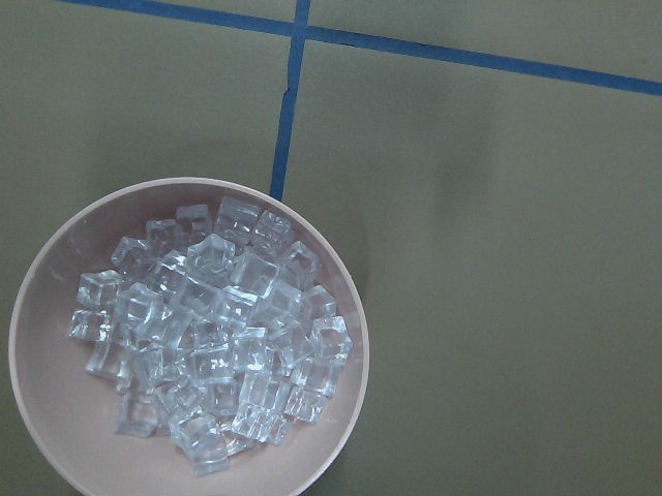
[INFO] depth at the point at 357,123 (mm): 362
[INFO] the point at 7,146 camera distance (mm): 355
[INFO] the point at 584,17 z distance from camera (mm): 363
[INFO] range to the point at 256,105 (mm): 359
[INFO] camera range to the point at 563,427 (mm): 381
